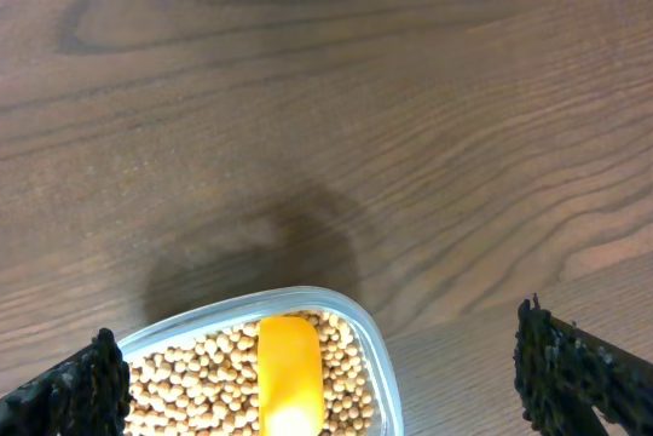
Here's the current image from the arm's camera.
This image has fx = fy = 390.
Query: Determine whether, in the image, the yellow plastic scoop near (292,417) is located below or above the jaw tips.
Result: below
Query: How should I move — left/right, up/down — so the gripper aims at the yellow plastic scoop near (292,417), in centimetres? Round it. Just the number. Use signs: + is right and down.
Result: [-1, +9]
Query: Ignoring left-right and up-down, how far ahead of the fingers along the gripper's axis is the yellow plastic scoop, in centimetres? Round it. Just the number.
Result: 5
